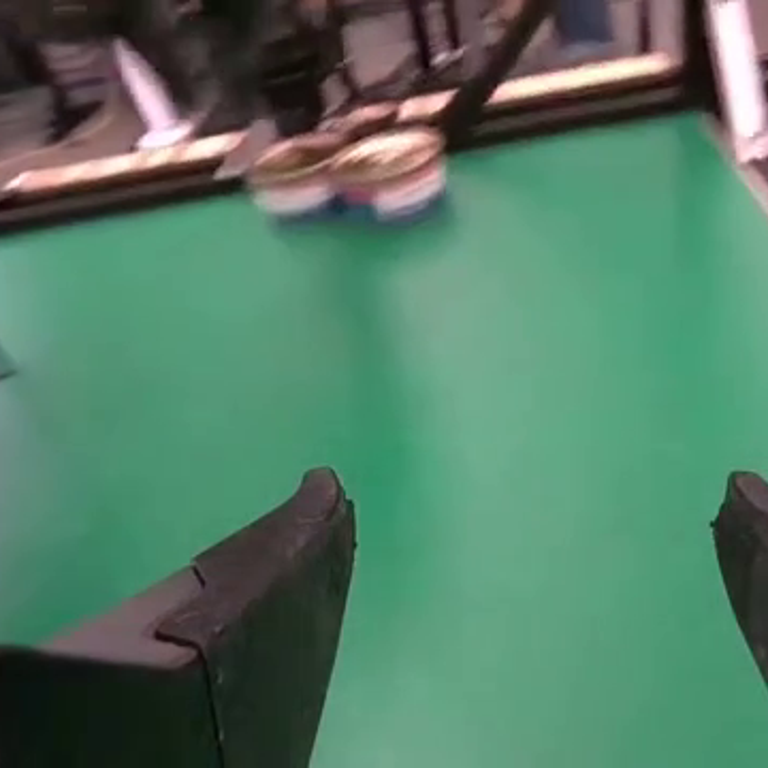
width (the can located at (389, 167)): 8.5 cm
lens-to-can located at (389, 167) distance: 51.8 cm
